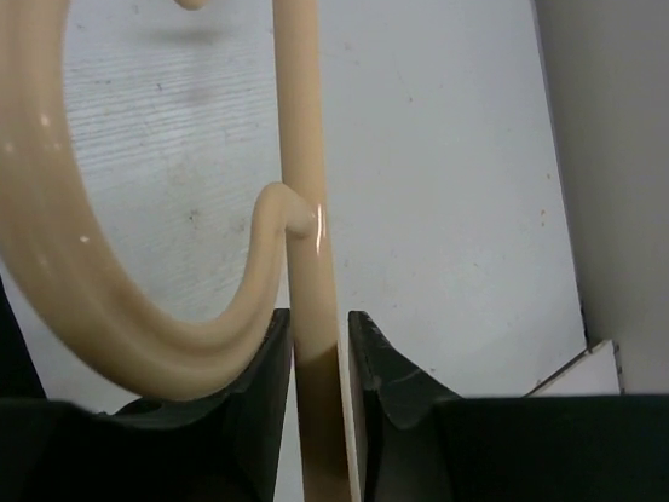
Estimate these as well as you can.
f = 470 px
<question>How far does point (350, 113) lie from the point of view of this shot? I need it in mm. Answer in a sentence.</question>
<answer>Point (350, 113) is at a depth of 357 mm.</answer>
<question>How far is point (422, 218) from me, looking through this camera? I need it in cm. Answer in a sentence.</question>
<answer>From the viewpoint of this photo, point (422, 218) is 39.7 cm away.</answer>
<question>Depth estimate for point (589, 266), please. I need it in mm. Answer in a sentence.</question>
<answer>Point (589, 266) appears at a camera distance of 542 mm.</answer>
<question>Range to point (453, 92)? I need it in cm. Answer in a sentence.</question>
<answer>From the viewpoint of this photo, point (453, 92) is 41.2 cm away.</answer>
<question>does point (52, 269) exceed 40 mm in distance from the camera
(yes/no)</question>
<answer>Yes.</answer>
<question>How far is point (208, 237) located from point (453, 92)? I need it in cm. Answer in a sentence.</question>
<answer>A straight line from point (208, 237) to point (453, 92) would be 24.8 cm long.</answer>
